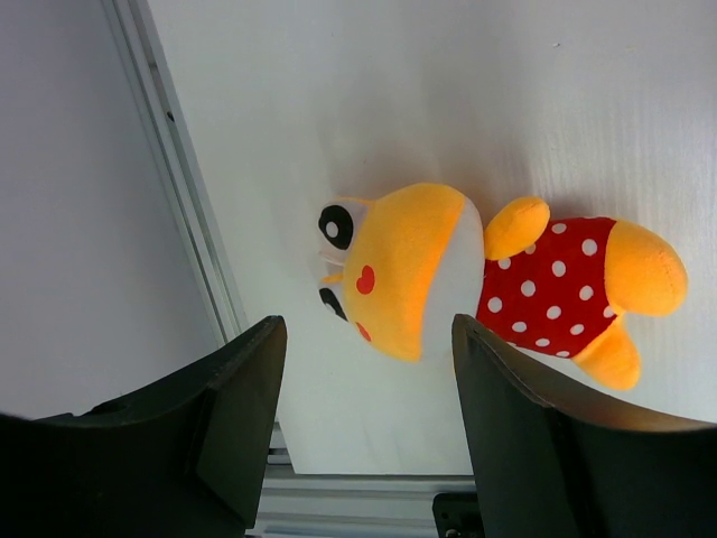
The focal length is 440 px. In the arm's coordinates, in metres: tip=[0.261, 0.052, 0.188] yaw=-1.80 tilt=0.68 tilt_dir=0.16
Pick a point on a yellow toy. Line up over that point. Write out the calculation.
Yellow toy: at (551, 285)
Spot straight below the gripper: (416, 268)
Error right in the picture ≈ 0.068 m
Error up in the picture ≈ -0.011 m
Picture right, in the arm's axes = (cos(yaw), sin(yaw)) = (cos(-1.80), sin(-1.80)) = (-0.227, -0.974)
Picture up, in the arm's axes = (-sin(yaw), cos(yaw)) = (0.974, -0.227)
Move = error right × picture right + error up × picture up = 0.068 × (-0.227, -0.974) + (-0.011) × (0.974, -0.227) = (-0.026, -0.064) m
New position = tip + move = (0.261, 0.052) + (-0.026, -0.064) = (0.235, -0.012) m
Distance to move = √((-0.026)² + (-0.064)²) = 0.069 m
Lined up to begin with (within 0.02 m)? 0.069 ≥ 0.02, so no
